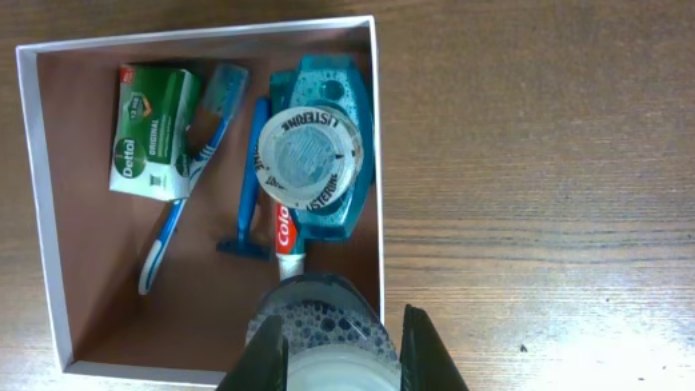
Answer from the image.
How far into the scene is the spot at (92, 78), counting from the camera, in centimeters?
27.6
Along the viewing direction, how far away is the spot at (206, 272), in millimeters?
325
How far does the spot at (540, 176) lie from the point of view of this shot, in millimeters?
295
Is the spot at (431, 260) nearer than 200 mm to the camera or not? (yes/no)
no
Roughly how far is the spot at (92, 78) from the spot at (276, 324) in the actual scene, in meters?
0.268
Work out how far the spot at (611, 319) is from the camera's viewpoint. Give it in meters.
0.306
